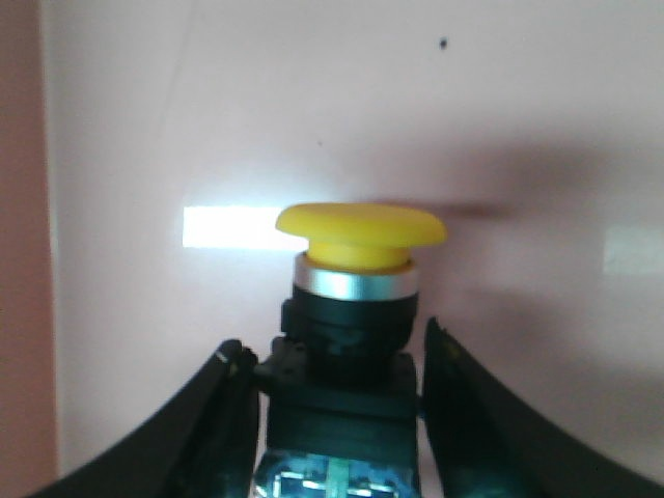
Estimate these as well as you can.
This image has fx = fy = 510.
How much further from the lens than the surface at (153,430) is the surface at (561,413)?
3.3 inches
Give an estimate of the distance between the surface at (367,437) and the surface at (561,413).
3.6 inches
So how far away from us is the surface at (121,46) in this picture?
6.6 inches
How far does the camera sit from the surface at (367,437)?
3.8 inches
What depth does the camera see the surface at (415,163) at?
6.3 inches
